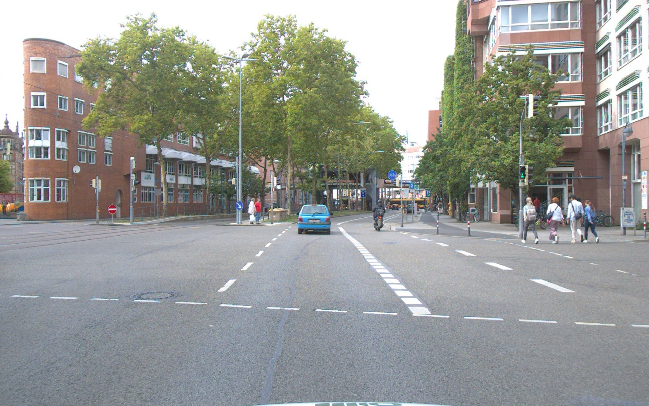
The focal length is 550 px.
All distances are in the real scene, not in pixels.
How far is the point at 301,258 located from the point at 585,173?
31148 millimetres

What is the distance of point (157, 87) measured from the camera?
44279 mm

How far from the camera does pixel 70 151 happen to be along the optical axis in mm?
58377

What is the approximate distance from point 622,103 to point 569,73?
17.3ft

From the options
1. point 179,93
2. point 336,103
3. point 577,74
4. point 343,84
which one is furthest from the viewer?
point 179,93

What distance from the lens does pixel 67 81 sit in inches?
2279

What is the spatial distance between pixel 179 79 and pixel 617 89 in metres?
33.6

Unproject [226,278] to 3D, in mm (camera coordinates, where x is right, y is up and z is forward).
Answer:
(-1982, -1452, 10530)

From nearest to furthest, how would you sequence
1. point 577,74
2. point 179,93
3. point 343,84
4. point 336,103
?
point 577,74
point 343,84
point 336,103
point 179,93

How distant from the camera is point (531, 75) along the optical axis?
114 ft

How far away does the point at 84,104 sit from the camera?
60.6 m

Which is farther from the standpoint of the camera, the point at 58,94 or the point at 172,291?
the point at 58,94

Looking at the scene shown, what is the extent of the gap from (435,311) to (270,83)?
39.2 m

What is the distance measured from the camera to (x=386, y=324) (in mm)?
6788

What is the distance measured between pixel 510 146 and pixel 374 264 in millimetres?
20310

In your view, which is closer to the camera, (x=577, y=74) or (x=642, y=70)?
(x=642, y=70)

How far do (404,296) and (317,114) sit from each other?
122 feet

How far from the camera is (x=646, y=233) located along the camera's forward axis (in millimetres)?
25620

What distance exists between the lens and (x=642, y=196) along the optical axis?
3051 centimetres

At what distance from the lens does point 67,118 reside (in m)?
57.7

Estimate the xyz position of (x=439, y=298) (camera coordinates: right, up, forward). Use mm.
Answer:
(1740, -1481, 8625)

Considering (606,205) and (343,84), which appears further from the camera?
(343,84)

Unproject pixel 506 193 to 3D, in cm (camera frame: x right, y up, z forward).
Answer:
(1276, 44, 3949)
